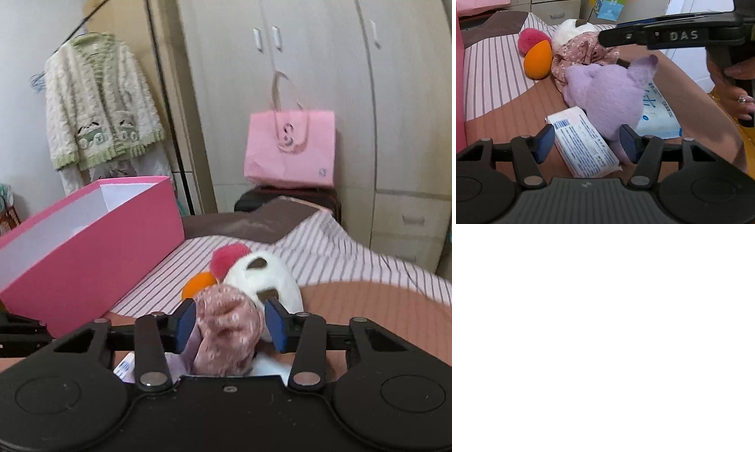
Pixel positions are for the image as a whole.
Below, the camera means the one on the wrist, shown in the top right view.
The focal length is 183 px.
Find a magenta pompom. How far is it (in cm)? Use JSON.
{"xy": [530, 40], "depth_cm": 26.5}
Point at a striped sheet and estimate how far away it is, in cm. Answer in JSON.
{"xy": [498, 71], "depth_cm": 25.1}
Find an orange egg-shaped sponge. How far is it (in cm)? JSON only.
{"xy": [537, 63], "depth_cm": 23.5}
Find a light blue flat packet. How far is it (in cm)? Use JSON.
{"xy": [657, 110], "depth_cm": 21.2}
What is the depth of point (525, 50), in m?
0.27
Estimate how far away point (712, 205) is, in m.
0.04
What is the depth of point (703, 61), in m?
0.93
